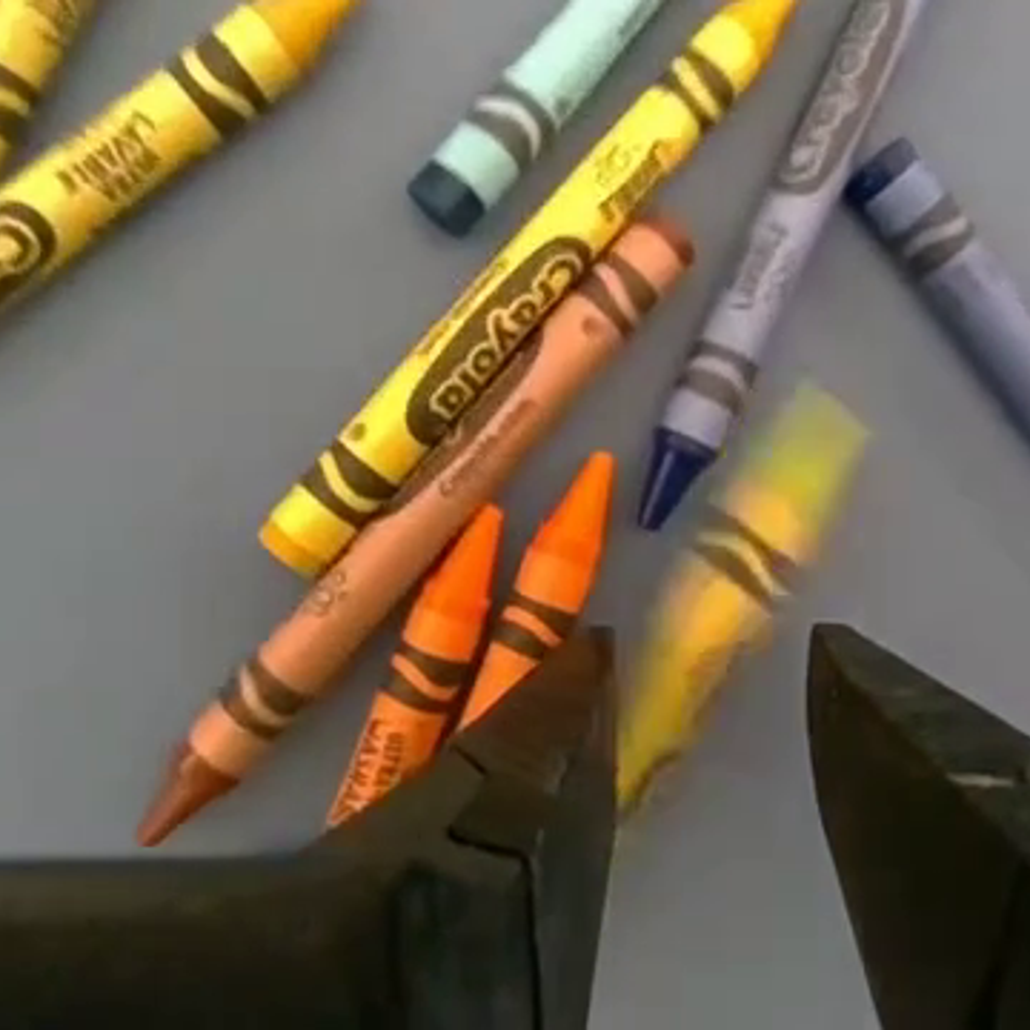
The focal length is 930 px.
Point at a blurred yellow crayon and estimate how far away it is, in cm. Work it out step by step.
Position in the image: (728, 573)
Endpoints: (674, 570), (771, 631)
Size in pixels = sqrt((771 - 674)^2 + (631 - 570)^2) = 115 px
True size: about 1.5 cm
Distance from the camera = focal length * true size / size in pixels = 930 * 1.5 / 115 = 12.1 cm
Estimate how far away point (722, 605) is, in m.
0.114
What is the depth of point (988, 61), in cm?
11.7
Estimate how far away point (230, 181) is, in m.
0.102
